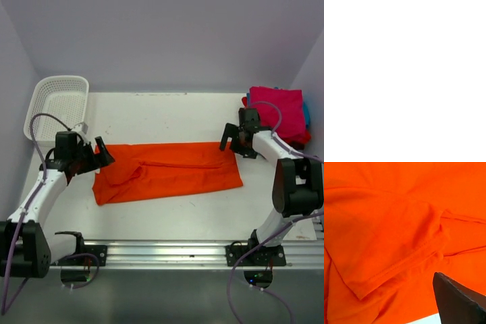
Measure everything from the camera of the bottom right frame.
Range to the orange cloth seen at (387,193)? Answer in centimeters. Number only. 25.2
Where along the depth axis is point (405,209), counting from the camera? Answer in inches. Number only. 10.6
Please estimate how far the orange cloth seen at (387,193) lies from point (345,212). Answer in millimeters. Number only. 60
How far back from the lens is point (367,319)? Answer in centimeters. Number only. 24.3
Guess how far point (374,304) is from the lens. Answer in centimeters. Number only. 25.6
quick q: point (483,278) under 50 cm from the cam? yes
